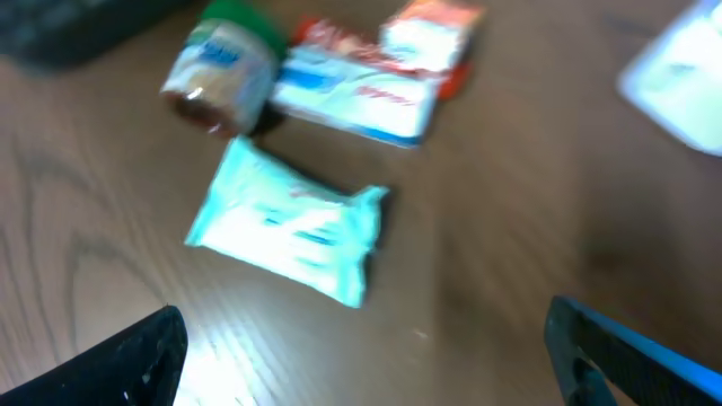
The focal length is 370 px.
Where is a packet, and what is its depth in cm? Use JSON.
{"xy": [276, 221], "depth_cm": 25.4}
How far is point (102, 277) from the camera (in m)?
0.28
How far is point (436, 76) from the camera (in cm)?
28.8
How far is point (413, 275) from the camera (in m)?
0.26
